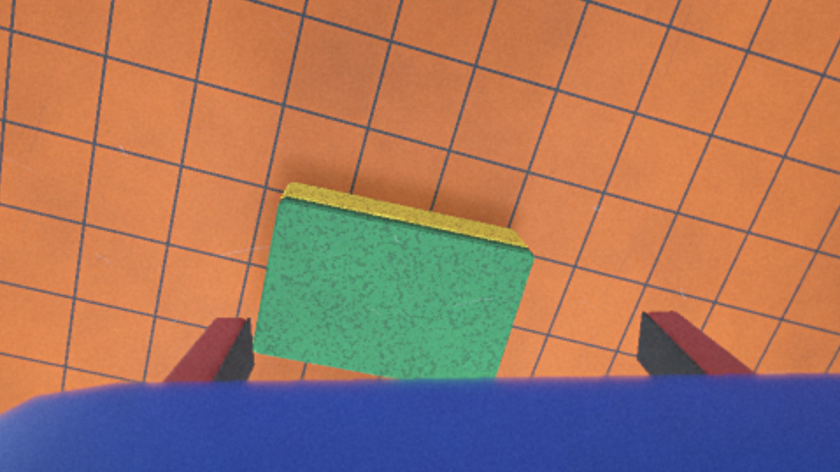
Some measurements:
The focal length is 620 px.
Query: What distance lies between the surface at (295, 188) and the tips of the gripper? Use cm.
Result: approx 11.7 cm
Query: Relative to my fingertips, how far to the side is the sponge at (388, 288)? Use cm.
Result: I'd say 1.2 cm to the left.
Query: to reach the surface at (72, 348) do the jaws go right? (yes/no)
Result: no
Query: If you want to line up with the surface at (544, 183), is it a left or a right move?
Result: Right, no doubt.
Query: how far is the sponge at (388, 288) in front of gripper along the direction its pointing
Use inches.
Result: Something like 3.7 in.
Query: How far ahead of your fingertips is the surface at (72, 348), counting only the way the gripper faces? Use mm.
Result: Estimated 117 mm.
